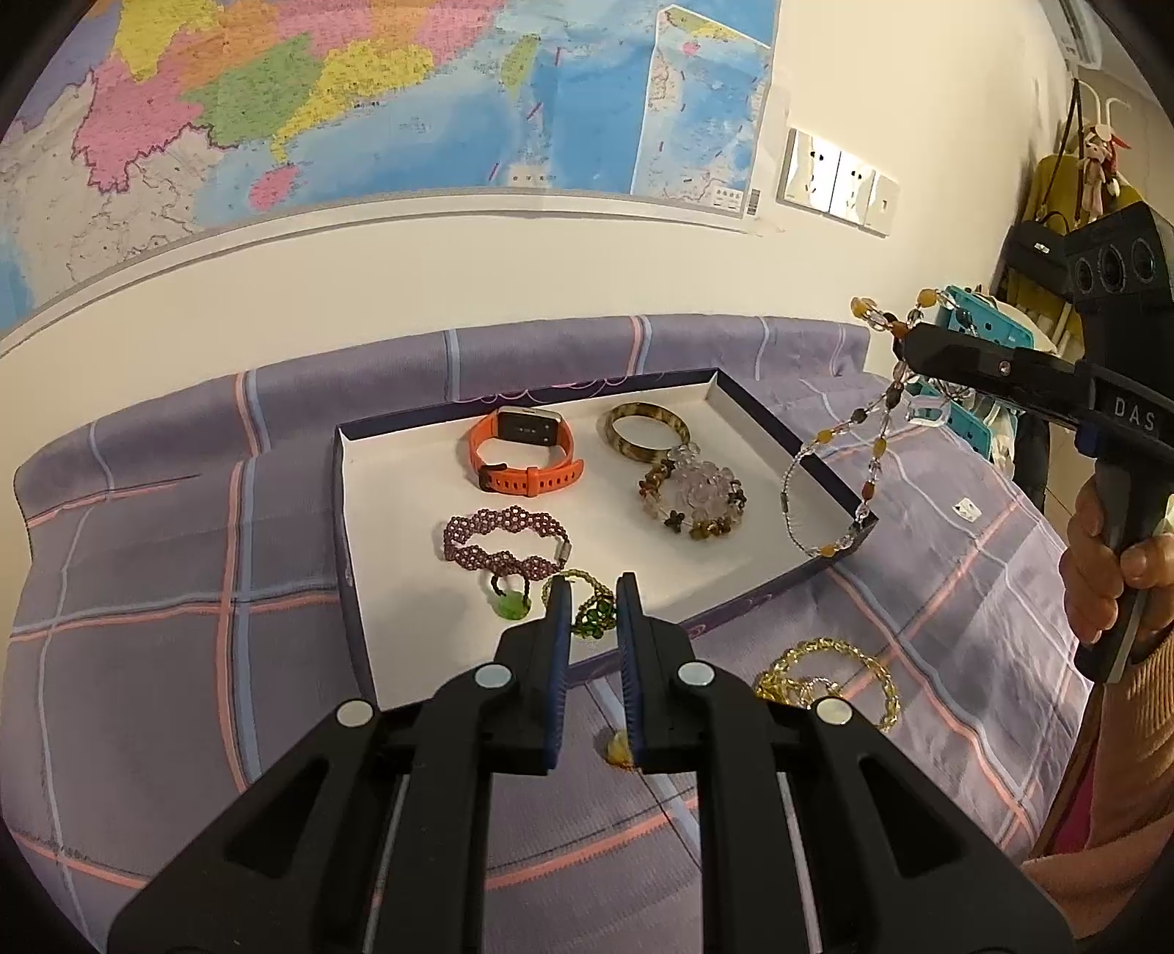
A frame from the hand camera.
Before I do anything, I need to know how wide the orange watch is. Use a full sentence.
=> The orange watch is approximately 2.6 in in width.
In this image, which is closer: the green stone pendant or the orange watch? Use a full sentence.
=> Of the green stone pendant and the orange watch, the one in front from the camera's view is the green stone pendant.
